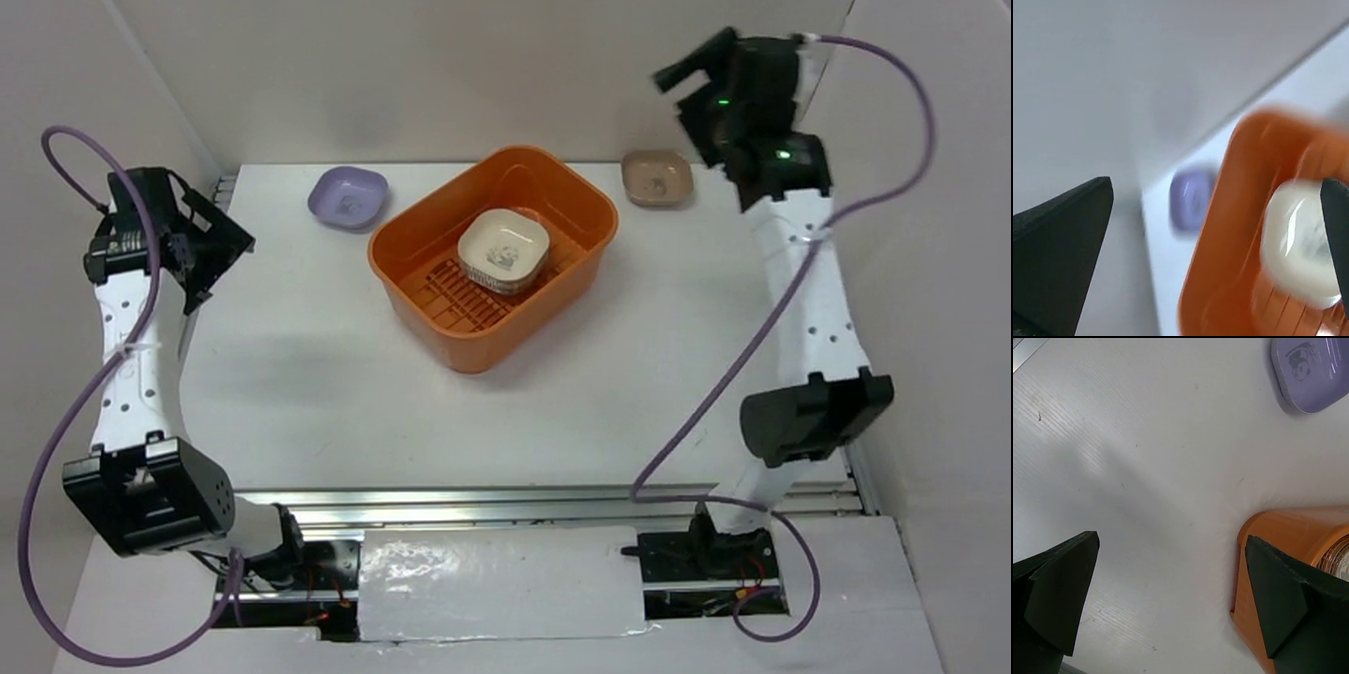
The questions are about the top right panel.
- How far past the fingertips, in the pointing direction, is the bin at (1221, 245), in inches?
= 6.0
